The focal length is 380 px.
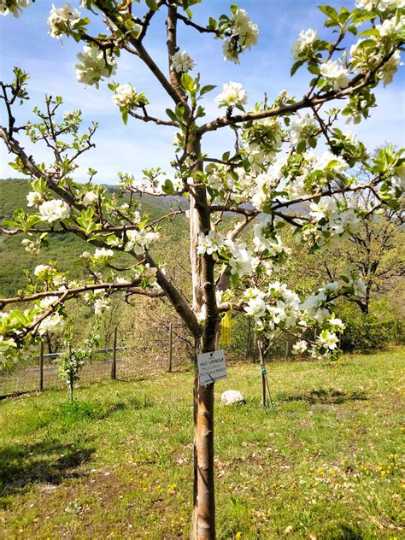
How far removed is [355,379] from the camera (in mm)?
10469

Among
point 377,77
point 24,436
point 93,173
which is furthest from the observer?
point 24,436

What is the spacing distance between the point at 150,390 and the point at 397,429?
6986mm

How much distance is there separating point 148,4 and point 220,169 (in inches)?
37.4

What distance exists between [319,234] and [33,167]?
6.16 ft

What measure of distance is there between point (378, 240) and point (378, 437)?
1573 centimetres

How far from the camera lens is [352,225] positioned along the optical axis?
1.72 m

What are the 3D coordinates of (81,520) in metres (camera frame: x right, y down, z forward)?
(-1.33, 2.76, 4.14)

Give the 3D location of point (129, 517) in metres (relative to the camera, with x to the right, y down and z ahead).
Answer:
(-0.81, 2.74, 4.16)

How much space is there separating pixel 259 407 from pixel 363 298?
46.1 ft

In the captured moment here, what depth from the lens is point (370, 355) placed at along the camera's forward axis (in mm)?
16734

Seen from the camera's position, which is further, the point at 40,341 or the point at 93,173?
the point at 93,173

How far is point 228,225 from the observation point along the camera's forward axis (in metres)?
18.5

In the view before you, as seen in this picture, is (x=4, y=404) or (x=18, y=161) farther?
(x=4, y=404)

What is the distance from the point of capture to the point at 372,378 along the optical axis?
10.4 meters

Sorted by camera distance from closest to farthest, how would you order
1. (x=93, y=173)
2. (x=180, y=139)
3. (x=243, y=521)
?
1. (x=180, y=139)
2. (x=93, y=173)
3. (x=243, y=521)

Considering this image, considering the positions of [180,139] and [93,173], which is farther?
[93,173]

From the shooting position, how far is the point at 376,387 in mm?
9258

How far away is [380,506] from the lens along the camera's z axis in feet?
12.6

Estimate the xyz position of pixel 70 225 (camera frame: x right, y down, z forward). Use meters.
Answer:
(-0.75, -0.25, 2.13)

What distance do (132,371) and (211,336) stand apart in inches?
531

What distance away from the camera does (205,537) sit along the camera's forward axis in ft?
9.40

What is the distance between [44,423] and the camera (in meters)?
7.42
